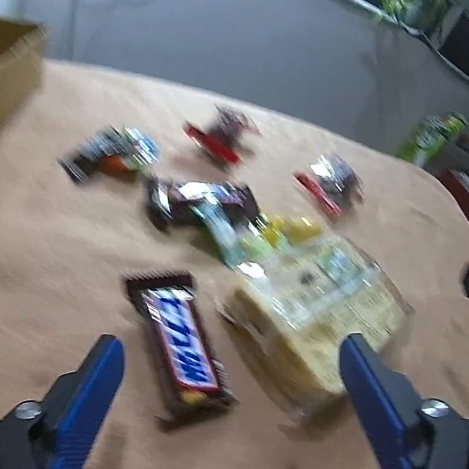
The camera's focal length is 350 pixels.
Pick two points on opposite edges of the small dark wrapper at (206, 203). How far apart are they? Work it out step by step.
Real span ≈ 8.0 cm
Edge pixels: (146, 203), (257, 203)
Apparent span = 257 - 146 = 111 px
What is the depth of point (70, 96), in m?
0.28
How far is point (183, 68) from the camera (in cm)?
73.3
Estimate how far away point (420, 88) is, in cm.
81.2
